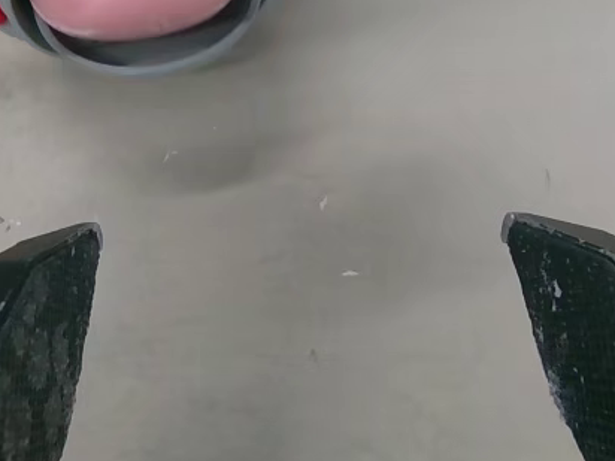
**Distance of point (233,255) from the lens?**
0.160 m

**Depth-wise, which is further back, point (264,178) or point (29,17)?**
point (264,178)

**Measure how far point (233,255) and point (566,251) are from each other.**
0.094 m

